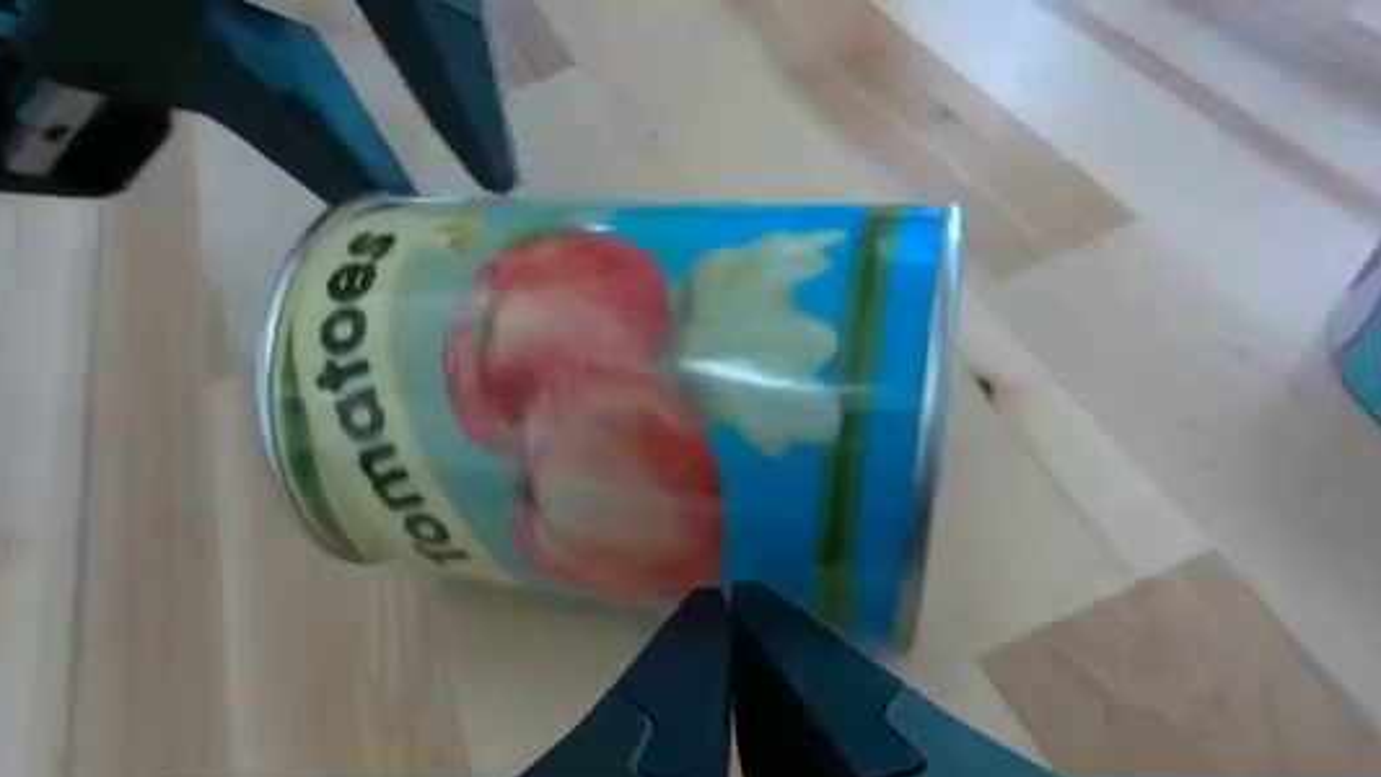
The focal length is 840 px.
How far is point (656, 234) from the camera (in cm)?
11.8
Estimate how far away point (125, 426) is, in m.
0.22
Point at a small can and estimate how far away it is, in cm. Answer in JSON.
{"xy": [599, 397], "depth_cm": 11.2}
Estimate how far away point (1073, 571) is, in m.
0.15
